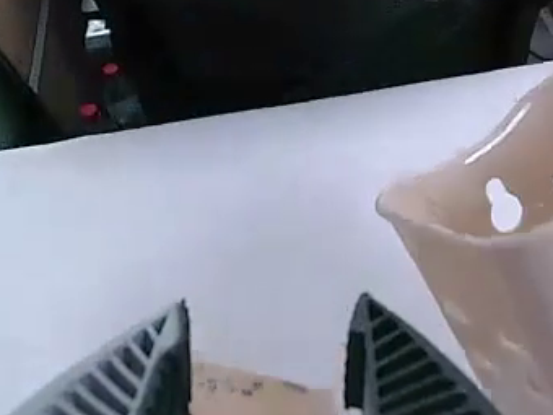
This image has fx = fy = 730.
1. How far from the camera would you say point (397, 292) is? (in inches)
About 16.6 inches.
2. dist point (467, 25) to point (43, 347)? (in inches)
About 21.0 inches.
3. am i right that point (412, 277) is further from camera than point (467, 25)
No.
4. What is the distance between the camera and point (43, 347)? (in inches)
About 16.8 inches.
